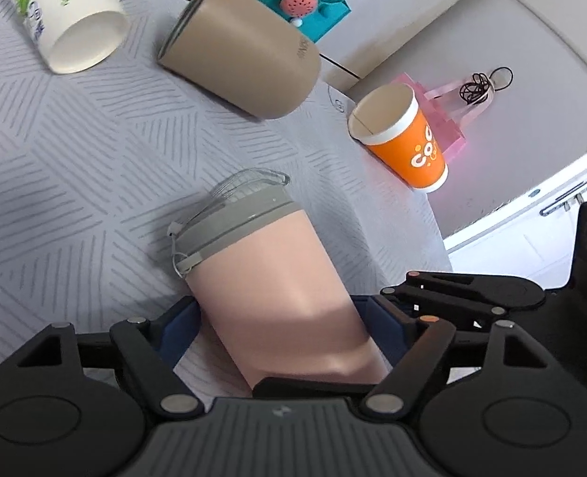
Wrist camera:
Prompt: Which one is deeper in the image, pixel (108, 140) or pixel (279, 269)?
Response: pixel (108, 140)

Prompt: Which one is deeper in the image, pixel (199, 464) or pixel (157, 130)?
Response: pixel (157, 130)

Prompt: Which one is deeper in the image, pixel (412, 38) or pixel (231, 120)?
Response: pixel (412, 38)

